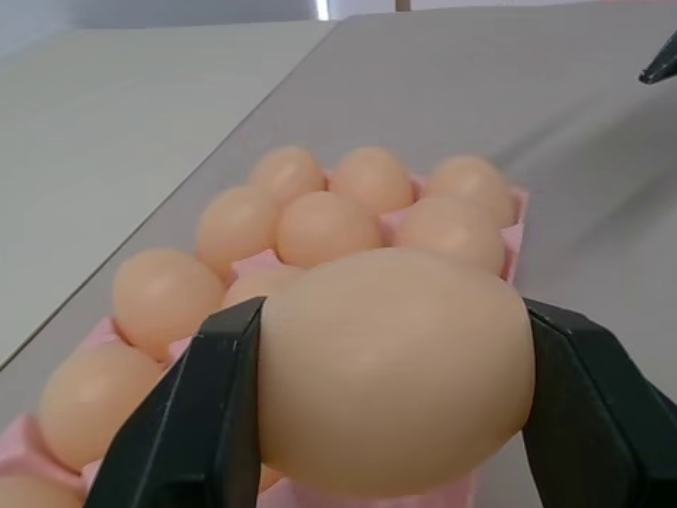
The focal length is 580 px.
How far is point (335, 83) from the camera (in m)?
0.461
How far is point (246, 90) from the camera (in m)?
0.467
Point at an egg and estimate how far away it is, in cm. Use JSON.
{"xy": [398, 366], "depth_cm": 8.0}
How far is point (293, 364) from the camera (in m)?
0.084
